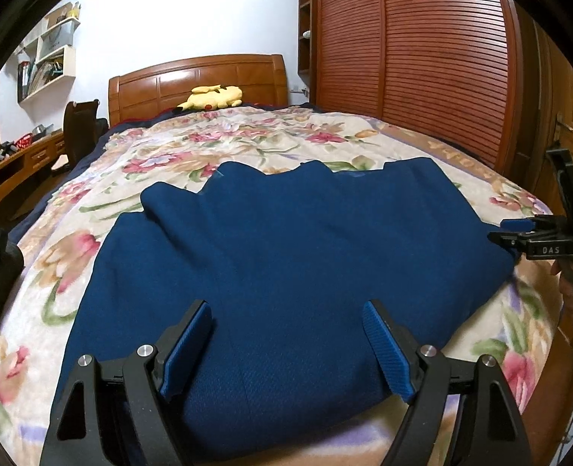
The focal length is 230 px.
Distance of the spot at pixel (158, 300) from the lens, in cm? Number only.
14.3
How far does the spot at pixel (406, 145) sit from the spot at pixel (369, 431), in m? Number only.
0.702
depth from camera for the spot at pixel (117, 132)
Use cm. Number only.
106.9
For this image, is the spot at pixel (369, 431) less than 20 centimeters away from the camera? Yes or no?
Yes.
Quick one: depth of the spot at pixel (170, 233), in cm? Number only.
20.6
